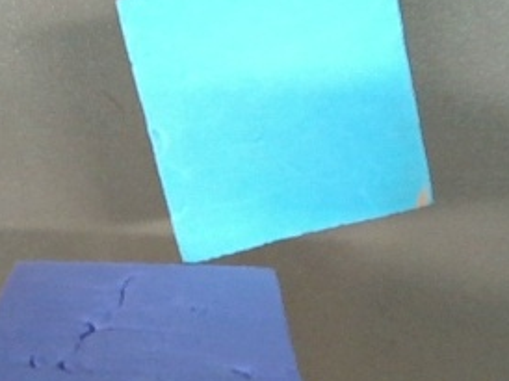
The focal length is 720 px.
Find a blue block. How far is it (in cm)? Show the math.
Position in the image: (272, 65)
Opposite edges: (149, 129), (406, 65)
Size in pixels = √((406 - 149)² + (129 - 65)²) = 265 px
True size ≈ 5.7 cm
Depth = focal length · true size / size in pixels = 720 · 5.7 / 265 = 15.5 cm
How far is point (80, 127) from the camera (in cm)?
21.7
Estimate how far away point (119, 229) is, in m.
0.225
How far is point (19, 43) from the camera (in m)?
0.212
